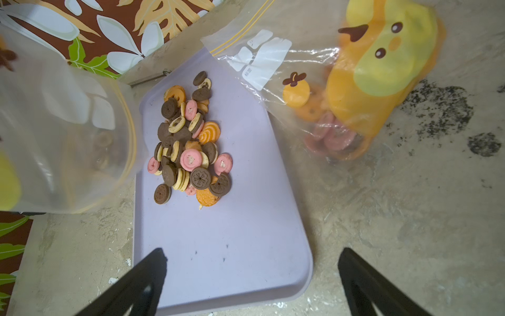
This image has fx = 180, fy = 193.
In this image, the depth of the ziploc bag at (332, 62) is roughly 0.16 metres.
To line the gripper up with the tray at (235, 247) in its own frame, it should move 0.02 metres to the left and 0.10 metres down.
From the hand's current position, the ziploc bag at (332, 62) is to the right.
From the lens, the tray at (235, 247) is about 0.22 metres away.
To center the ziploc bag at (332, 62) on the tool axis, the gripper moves 0.07 metres to the right and 0.09 metres up.
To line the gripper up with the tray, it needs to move 0.02 metres to the left.
